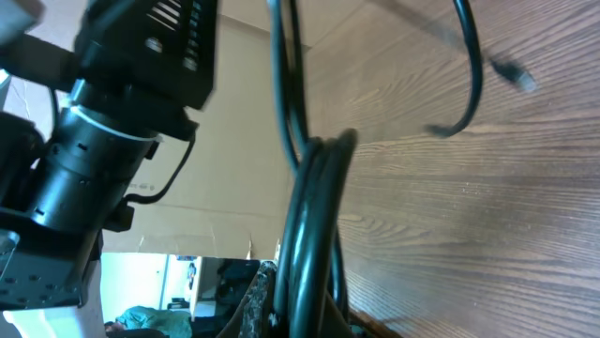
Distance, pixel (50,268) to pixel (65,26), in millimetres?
933

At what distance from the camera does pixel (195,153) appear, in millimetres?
971

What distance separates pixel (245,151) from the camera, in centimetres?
103.0

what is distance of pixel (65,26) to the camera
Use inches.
33.7

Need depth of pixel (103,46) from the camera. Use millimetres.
159

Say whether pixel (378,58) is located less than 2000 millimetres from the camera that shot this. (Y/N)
Y

